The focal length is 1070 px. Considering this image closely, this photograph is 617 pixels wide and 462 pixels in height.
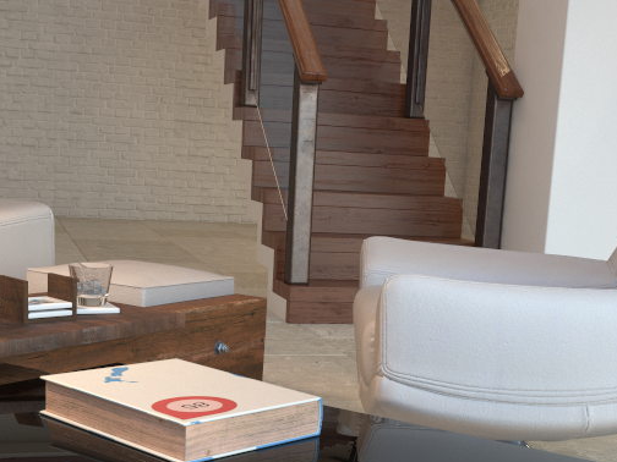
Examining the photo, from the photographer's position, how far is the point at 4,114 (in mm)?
9437

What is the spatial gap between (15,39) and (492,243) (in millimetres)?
5890

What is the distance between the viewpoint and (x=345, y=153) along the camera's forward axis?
17.5 ft

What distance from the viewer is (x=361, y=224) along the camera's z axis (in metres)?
5.13

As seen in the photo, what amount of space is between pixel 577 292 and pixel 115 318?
2.98 ft

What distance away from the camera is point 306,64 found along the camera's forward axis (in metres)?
4.48

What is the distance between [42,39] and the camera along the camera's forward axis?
9477mm

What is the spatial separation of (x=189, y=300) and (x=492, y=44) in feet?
9.00

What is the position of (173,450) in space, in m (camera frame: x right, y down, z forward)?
(-0.17, 0.28, 1.35)

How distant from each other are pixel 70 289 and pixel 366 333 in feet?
1.93

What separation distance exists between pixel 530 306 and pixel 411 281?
0.72ft

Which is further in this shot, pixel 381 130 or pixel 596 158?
pixel 381 130

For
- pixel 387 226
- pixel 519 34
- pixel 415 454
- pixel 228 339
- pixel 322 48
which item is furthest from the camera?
pixel 322 48

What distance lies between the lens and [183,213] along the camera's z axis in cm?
993

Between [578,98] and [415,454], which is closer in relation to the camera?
[415,454]

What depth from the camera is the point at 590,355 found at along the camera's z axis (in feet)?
6.34

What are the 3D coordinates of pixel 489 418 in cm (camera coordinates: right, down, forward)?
(33, 34, 190)

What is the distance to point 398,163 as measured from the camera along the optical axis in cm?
542

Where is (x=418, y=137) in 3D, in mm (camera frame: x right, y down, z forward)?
(579, -484, 5700)

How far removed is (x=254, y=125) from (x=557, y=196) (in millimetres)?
1687

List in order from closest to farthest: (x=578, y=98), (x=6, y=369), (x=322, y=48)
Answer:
(x=6, y=369)
(x=578, y=98)
(x=322, y=48)

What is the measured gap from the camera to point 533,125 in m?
4.62

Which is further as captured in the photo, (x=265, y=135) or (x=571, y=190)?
(x=265, y=135)
